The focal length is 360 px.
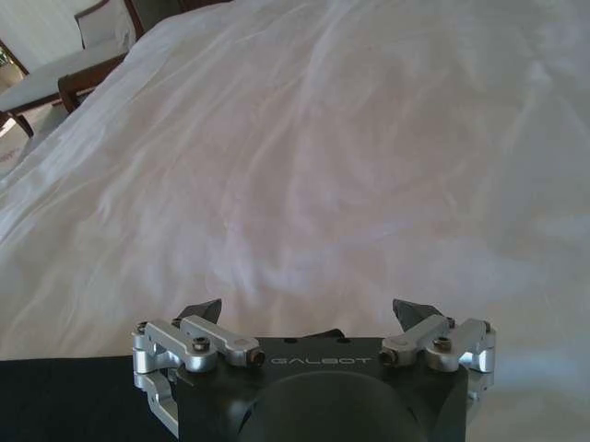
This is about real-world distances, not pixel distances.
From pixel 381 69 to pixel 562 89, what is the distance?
0.641ft

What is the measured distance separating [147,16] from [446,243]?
9.649 ft

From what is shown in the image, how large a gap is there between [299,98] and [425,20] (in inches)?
8.30

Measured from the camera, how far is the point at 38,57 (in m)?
3.55

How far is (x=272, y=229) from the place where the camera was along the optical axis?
330mm

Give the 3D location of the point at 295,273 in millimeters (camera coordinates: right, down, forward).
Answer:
(4, 39, 291)

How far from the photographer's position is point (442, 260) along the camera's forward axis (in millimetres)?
249

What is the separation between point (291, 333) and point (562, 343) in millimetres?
159

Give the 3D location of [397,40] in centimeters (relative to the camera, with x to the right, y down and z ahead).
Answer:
(14.3, -24.6, 48.0)

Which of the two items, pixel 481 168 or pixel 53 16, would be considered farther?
pixel 53 16

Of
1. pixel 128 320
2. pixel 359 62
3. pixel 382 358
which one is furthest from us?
pixel 359 62

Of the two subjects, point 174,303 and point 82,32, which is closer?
point 174,303

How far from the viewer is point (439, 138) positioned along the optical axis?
330 mm

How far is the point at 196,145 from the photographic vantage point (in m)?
0.49

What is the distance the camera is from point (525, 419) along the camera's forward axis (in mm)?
172

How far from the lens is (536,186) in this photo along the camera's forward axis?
261mm

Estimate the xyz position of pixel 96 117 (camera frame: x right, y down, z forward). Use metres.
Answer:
(-0.399, -0.219, 0.734)

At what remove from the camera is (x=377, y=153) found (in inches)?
13.61

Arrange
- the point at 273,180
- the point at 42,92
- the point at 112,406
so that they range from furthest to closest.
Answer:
1. the point at 42,92
2. the point at 273,180
3. the point at 112,406

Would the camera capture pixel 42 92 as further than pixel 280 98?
Yes

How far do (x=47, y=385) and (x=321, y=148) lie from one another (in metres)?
0.33

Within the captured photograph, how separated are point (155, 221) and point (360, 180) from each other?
22.9cm

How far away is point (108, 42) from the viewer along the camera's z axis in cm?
303.2
